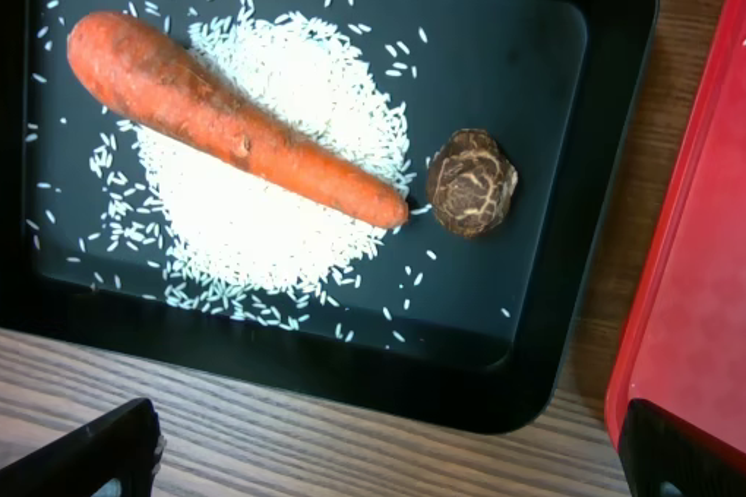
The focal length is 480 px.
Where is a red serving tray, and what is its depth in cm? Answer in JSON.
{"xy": [739, 355], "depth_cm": 21.3}
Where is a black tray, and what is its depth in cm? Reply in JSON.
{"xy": [534, 59], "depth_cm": 19.7}
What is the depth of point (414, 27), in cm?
19.8
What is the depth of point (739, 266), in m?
0.205
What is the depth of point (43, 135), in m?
0.222
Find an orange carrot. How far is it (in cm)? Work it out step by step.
Location: (135, 69)
Endpoints: (73, 29), (360, 220)
Span in the image = √((360 − 73)² + (220 − 29)²) = 345 px
True span ≈ 12.9 cm
Depth = focal length × true span / span in the image = 480 × 12.9 / 345 = 17.9 cm
